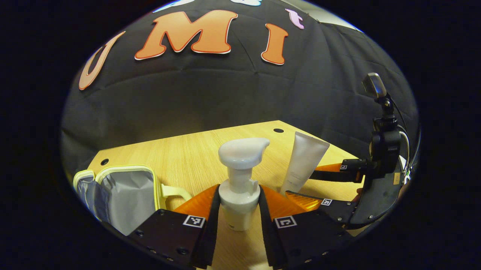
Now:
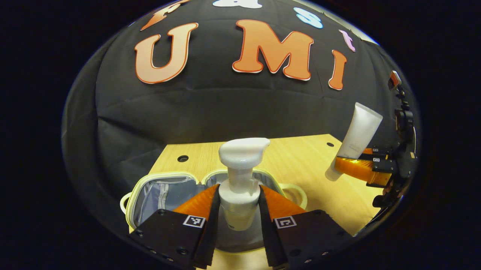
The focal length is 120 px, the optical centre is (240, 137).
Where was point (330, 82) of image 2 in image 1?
[264, 55]
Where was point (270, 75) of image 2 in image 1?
[175, 55]
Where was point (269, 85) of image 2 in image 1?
[176, 66]
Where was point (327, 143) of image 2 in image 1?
[274, 129]
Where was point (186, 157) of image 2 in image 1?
[107, 160]
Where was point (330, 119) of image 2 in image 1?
[274, 101]
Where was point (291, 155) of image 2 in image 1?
[213, 149]
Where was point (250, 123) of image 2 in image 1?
[160, 115]
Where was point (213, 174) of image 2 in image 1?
[108, 172]
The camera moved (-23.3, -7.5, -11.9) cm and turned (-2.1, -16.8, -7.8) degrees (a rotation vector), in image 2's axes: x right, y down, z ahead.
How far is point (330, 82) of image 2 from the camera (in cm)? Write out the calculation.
Same point in image 1: (264, 55)
Lens distortion: too large to triangulate
Depth: about 49.2 cm
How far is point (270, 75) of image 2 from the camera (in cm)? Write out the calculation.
Same point in image 1: (175, 55)
Lens distortion: too large to triangulate
Depth: about 45.6 cm
